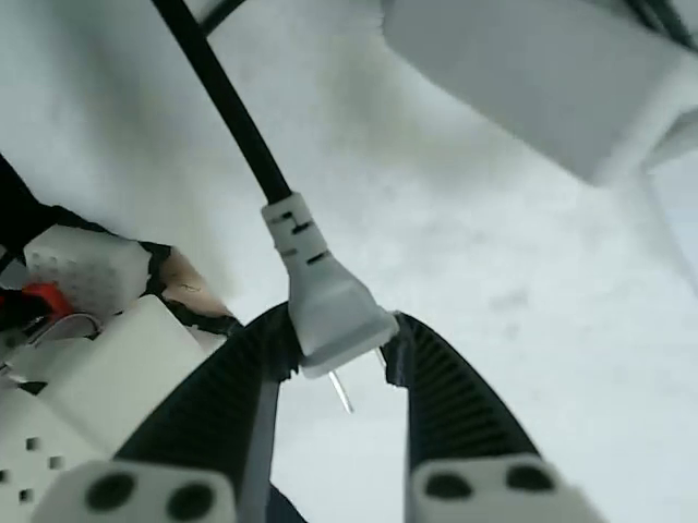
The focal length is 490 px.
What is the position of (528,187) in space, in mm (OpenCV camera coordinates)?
(43, -19, 125)

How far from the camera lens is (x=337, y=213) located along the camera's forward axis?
0.153m

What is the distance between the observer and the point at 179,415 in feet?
0.298

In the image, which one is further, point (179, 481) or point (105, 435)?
point (105, 435)

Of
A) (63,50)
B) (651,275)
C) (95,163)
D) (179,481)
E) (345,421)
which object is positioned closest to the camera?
(179,481)

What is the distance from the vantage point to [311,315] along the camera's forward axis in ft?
0.375

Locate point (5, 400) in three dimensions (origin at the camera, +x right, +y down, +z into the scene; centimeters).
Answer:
(-9.9, 3.9, 13.8)

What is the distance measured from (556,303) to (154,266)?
15.8 centimetres

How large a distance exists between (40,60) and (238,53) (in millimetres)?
78

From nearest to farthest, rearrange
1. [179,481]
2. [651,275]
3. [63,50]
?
[179,481] → [651,275] → [63,50]

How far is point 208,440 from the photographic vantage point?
3.34 inches

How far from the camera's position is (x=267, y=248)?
175mm

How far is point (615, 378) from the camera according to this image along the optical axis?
150 millimetres

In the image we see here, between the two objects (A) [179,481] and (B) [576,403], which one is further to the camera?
(B) [576,403]

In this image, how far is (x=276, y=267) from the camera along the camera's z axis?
17.9cm

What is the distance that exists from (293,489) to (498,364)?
17.5 cm

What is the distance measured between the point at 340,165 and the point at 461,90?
2.42 inches

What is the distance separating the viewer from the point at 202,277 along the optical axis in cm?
19.9

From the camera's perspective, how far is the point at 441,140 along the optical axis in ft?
0.413

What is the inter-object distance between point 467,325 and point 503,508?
9.4 centimetres

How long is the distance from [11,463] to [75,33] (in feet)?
0.411

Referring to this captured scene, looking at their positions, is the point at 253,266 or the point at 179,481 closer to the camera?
the point at 179,481

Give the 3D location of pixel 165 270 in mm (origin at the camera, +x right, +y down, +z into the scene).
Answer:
(-84, 4, 213)
